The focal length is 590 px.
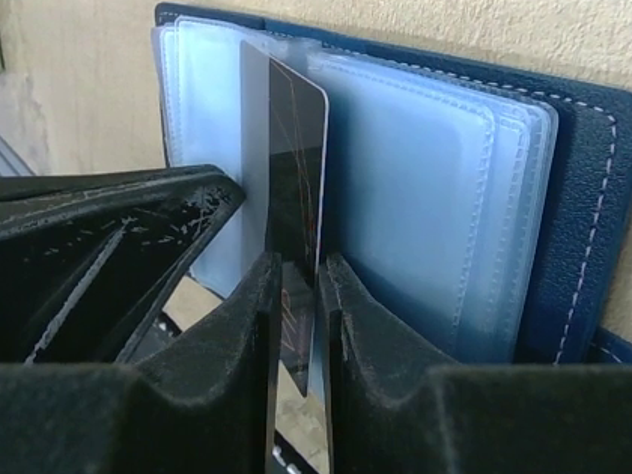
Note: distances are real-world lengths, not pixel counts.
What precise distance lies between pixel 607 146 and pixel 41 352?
0.146m

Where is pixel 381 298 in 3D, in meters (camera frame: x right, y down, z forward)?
(0.015, 0.014, 0.135)

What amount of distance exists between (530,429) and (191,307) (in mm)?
239

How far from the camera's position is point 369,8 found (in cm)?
12.6

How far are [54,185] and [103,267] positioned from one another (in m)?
0.026

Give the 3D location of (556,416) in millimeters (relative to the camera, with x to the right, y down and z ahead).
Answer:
(13, 10, 33)

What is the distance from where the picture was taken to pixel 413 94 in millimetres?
110

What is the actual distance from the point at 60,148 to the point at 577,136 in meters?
0.351

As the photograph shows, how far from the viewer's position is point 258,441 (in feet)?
0.286

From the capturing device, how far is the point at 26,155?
47.2 cm

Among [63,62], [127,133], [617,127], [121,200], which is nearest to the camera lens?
[617,127]

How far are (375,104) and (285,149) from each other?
0.034 metres

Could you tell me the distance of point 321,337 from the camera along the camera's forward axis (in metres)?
0.153

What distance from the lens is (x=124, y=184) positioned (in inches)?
6.44

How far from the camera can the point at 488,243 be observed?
0.350 ft

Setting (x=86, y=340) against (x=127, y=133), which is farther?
(x=127, y=133)

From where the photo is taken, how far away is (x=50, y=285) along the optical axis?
6.22 inches

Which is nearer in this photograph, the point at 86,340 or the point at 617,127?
the point at 617,127

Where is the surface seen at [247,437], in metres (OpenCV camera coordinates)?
(-0.008, 0.024, 0.073)

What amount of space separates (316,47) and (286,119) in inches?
0.72

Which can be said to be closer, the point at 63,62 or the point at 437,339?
the point at 437,339

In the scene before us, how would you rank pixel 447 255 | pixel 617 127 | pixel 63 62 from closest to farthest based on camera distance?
pixel 617 127 → pixel 447 255 → pixel 63 62

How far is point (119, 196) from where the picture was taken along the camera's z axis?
0.159 meters
